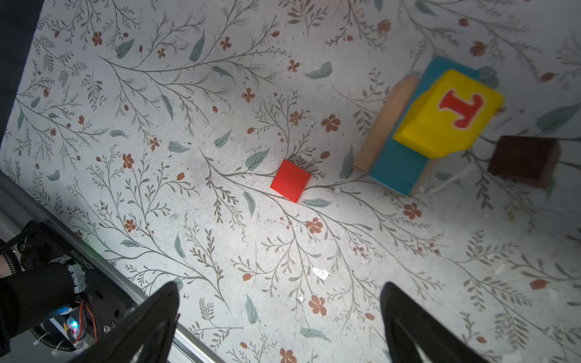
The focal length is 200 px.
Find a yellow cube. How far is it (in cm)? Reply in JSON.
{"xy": [448, 116], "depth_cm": 10.3}
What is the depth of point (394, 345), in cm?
8.5
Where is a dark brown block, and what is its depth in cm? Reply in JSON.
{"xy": [519, 154], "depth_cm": 15.5}
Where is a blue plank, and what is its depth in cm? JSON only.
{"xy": [398, 168], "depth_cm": 14.5}
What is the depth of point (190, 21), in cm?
23.9
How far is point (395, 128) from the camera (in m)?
0.149
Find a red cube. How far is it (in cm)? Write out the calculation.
Pixel: (289, 183)
Edges: (282, 195), (297, 166)
Apparent size = sqrt((297 - 282)^2 + (195 - 166)^2) = 33 px
True size: about 3.0 cm
Depth = focal length * true size / apparent size = 200 * 3.0 / 33 = 18.2 cm
